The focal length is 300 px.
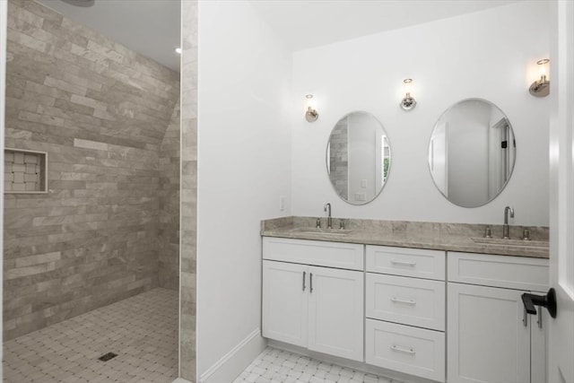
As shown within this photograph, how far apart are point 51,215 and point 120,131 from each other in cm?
107

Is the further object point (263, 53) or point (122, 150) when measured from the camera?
point (122, 150)

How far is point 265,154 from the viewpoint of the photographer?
8.16ft

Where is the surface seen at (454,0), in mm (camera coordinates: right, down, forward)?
(1227, -1402, 2180)

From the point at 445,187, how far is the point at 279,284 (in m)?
1.55

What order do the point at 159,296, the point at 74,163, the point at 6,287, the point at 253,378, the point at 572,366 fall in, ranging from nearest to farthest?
the point at 572,366 → the point at 253,378 → the point at 6,287 → the point at 74,163 → the point at 159,296

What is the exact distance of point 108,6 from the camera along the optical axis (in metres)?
2.23

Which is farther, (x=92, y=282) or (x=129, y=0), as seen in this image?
(x=92, y=282)

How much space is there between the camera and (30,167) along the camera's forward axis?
260 cm

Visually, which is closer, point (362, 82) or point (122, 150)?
point (362, 82)

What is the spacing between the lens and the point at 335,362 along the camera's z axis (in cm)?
222

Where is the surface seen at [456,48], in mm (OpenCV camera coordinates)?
(1360, -1141, 2377)

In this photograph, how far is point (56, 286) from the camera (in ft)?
9.05

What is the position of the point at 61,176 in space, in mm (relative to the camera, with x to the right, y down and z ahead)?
(-2123, -144, 2797)

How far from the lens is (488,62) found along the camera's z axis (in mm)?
2283

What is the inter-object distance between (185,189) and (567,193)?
5.52 ft

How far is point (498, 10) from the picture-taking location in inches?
88.6

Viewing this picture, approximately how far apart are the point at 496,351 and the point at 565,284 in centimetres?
136

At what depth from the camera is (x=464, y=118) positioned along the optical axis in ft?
7.75

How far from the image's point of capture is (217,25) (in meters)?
1.91

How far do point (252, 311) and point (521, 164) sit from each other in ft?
7.56

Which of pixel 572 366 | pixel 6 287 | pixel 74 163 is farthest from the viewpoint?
pixel 74 163

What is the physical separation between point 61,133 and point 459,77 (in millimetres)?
3479
